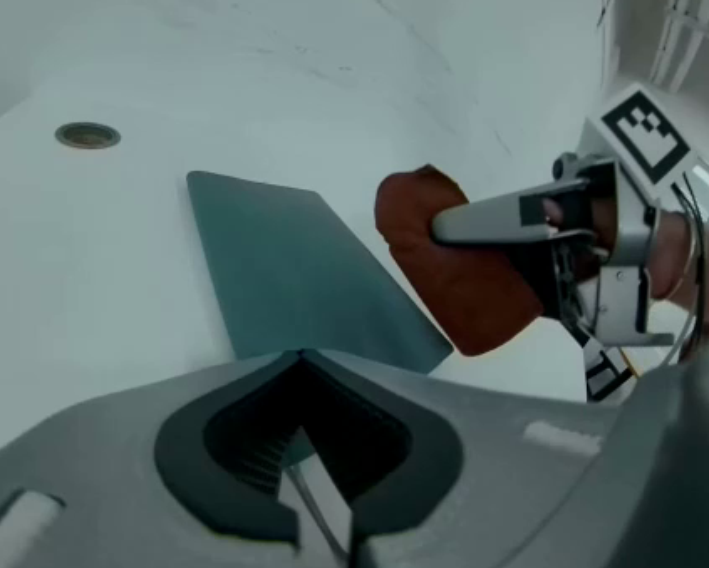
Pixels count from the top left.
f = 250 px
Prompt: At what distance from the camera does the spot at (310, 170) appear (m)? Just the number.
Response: 0.374

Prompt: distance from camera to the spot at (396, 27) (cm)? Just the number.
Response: 31.3

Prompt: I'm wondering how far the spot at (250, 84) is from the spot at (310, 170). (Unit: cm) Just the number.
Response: 16.6

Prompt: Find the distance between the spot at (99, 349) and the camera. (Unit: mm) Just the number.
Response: 80

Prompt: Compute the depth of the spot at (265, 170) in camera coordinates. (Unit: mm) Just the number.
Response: 286

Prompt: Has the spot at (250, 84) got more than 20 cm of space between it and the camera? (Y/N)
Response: Y

